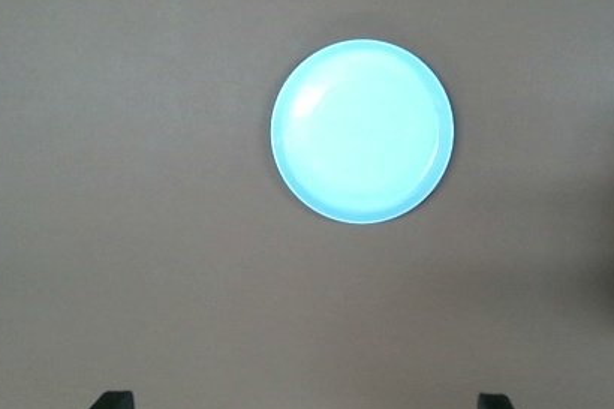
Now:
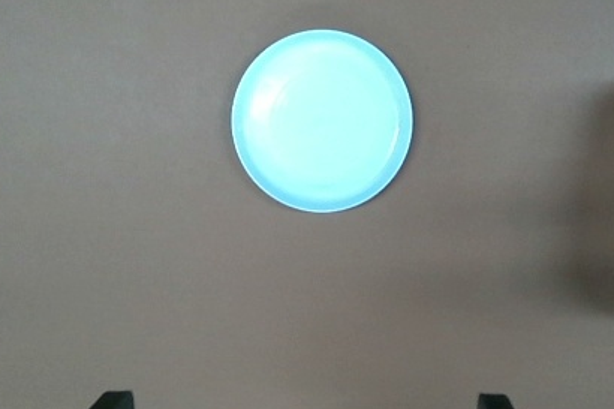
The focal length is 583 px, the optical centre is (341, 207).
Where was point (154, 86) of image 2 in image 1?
[196, 93]
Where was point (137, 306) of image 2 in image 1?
[173, 309]
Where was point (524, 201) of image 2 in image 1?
[567, 217]
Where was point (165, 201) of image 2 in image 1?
[203, 207]
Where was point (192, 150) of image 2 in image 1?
[231, 157]
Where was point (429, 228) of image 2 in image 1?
[467, 242]
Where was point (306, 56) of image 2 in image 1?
[347, 65]
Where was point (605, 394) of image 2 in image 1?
out of view
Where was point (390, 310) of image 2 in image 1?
[424, 323]
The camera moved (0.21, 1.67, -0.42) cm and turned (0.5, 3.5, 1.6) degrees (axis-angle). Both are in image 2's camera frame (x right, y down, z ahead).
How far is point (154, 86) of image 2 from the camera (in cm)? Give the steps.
Match in image 1: (196, 93)
Lens distortion: small
With the camera's turn undone = (196, 93) rotated by (-0.5, -3.5, -1.6) degrees = (155, 101)
Parallax in y = 101 - 86 = 15 px
Pixels from centre = 101 - 207 = -106 px
Depth = (focal length * move down - pixels from centre * move ahead) / parallax = (583 * 1.67 - (-106) * (-0.42)) / 15 = (973.61 - 44.52) / 15 = 929.09 / 15 = 61.9 cm
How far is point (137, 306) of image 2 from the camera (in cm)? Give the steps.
Match in image 1: (173, 309)
Lens distortion: small
With the camera's turn undone = (173, 309) rotated by (-0.5, -3.5, -1.6) degrees = (136, 322)
Parallax in y = 322 - 306 = 16 px
Pixels from centre = 322 - 207 = 115 px
Depth = (focal length * move down - pixels from centre * move ahead) / parallax = (583 * 1.67 - 115 * (-0.42)) / 16 = (973.61 - (-48.3)) / 16 = 1021.91 / 16 = 63.9 cm
